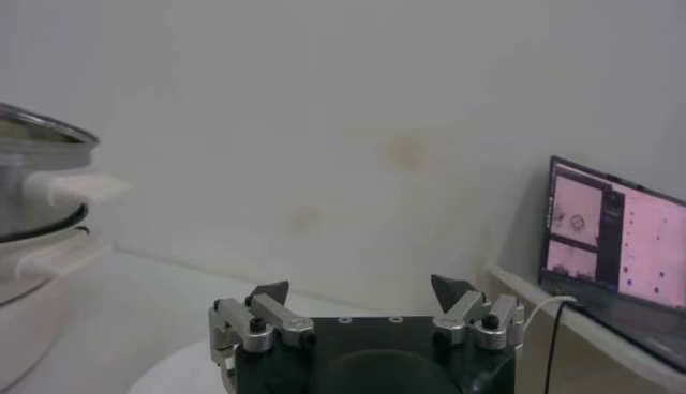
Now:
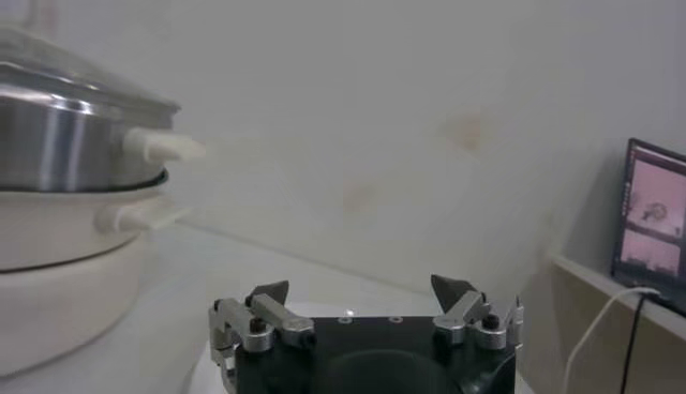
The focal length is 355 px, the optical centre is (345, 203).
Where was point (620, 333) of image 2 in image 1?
[544, 339]
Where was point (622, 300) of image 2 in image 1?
[545, 308]
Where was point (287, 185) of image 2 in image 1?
[229, 208]
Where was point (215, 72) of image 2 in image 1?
[150, 95]
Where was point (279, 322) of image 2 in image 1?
on the gripper
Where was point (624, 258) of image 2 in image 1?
[549, 267]
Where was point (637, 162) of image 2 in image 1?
[558, 178]
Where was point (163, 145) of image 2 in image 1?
[72, 188]
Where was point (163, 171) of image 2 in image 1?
[81, 207]
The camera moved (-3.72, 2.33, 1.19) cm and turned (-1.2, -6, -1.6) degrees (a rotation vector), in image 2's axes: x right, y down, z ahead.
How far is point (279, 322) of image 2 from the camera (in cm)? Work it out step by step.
Same point in image 1: it moves with the camera, so can't triangulate
Estimated depth ≈ 15.2 cm
